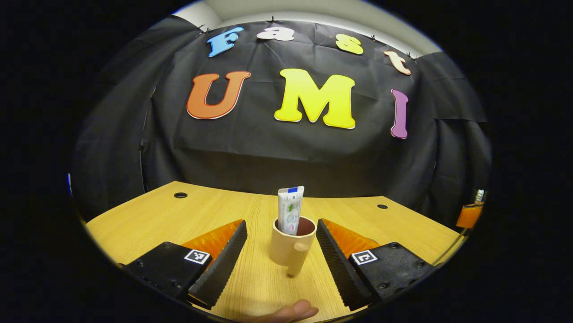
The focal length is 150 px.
What distance separates the white toothpaste tube at (290, 210) from the camera? -> Looking through the camera, the white toothpaste tube at (290, 210) is about 18.7 cm away.
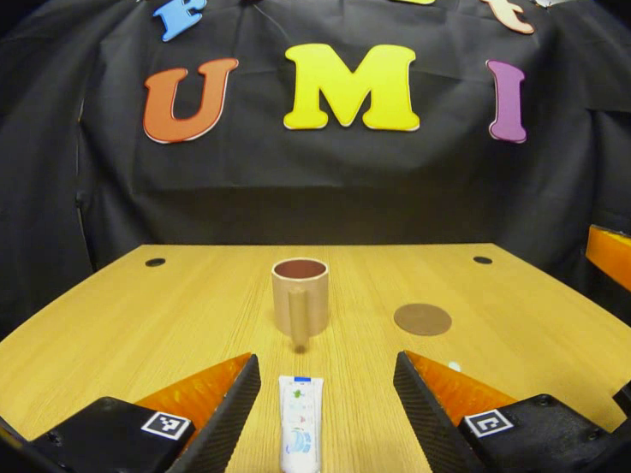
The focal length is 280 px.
What distance separates pixel (241, 291) from the camera? -> Looking through the camera, pixel (241, 291) is about 45.5 cm away.
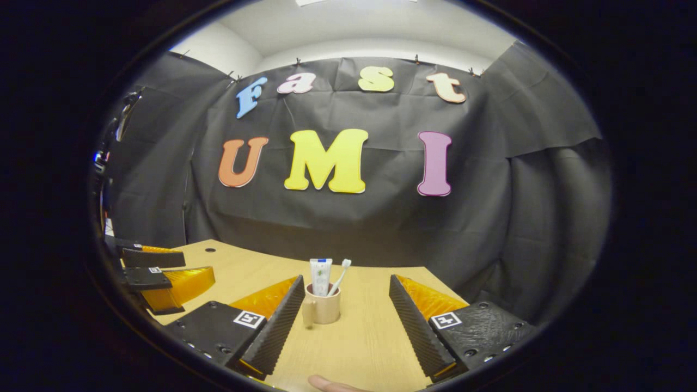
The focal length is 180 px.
What distance separates the toothpaste at (320, 276) from the camera? -> Looking through the camera, the toothpaste at (320, 276) is about 33.8 cm away.
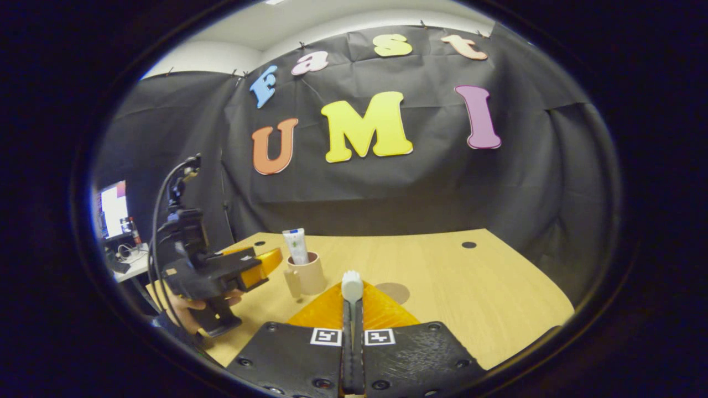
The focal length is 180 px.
What distance separates the toothbrush at (351, 284) from the camera? -> Looking through the camera, the toothbrush at (351, 284) is about 11.5 cm away.
